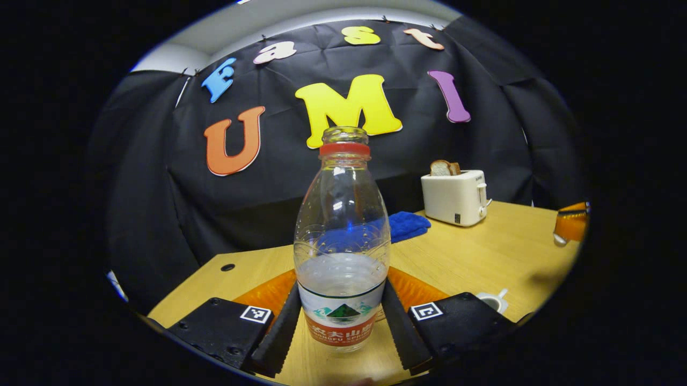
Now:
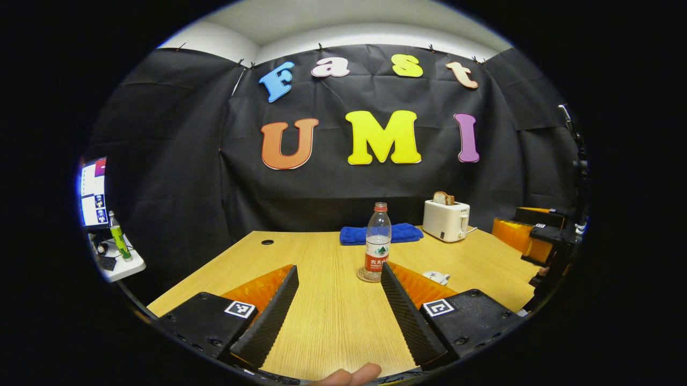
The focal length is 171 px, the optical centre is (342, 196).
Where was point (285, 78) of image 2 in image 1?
[227, 74]
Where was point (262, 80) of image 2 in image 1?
[204, 83]
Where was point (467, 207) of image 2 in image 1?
[480, 173]
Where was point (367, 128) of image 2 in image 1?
[325, 101]
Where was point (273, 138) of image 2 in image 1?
[217, 140]
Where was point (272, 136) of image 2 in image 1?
[216, 138]
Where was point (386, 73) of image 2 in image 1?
[338, 45]
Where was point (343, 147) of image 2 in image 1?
[298, 129]
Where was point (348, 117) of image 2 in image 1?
[298, 93]
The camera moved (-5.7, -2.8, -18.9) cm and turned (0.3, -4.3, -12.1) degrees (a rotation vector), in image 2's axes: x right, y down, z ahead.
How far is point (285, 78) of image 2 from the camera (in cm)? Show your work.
Match in image 1: (227, 74)
Lens distortion: too large to triangulate
Depth ~ 71.8 cm
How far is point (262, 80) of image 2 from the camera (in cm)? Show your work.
Match in image 1: (204, 83)
Lens distortion: too large to triangulate
Depth ~ 72.7 cm
